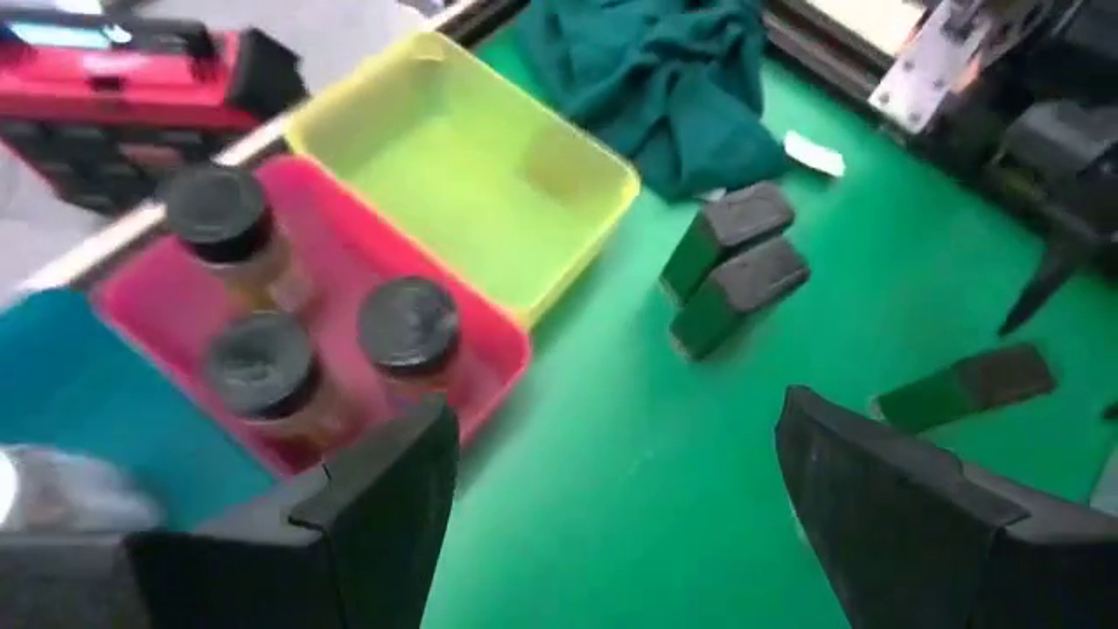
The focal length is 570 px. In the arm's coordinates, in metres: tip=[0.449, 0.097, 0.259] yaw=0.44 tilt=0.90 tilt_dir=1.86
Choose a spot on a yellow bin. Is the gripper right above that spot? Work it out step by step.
Yellow bin: at (465, 166)
Spot straight below the gripper: (509, 571)
Offset right in the picture ~ -0.047 m
Offset up in the picture ~ 0.268 m
Picture right, in the arm's axes = (cos(yaw), sin(yaw)) = (cos(0.44), sin(0.44)) = (0.905, 0.426)
Picture up, in the arm's axes = (-sin(yaw), cos(yaw)) = (-0.426, 0.905)
Move = offset right * picture right + offset up * picture up = -0.047 * (0.905, 0.426) + 0.268 * (-0.426, 0.905) = (-0.157, 0.223) m
Goal = tip + move = (0.449, 0.097) + (-0.157, 0.223) = (0.292, 0.320) m
Length of the move = sqrt((-0.157)**2 + 0.223**2) = 0.273 m
Lined up (within 0.02 m)? 0.273 >= 0.02, so no
